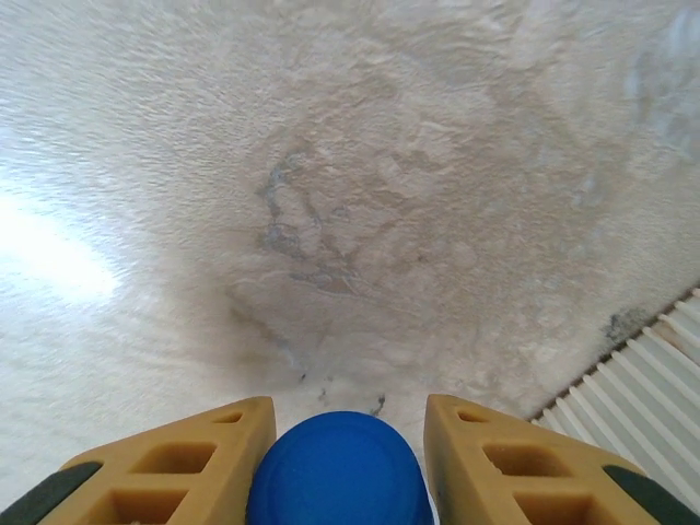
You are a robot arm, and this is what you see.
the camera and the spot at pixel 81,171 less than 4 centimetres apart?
No.
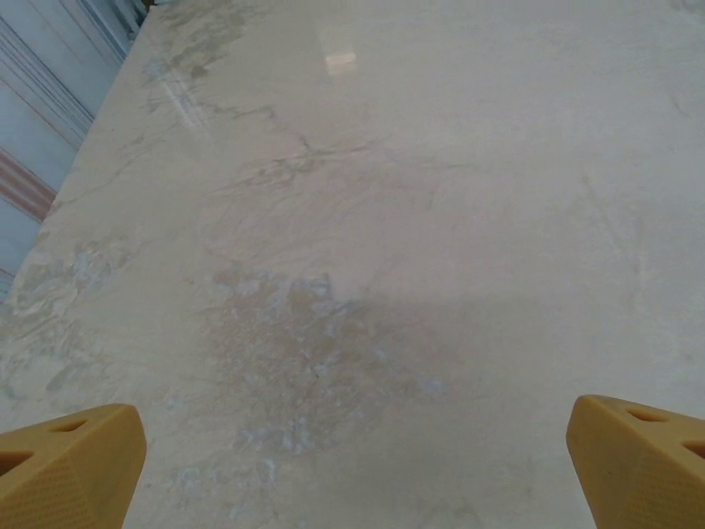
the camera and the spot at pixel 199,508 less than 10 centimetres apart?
No.
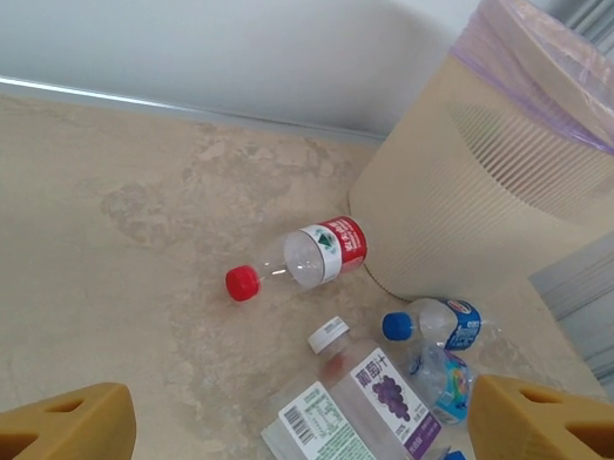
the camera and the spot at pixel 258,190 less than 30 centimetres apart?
No.
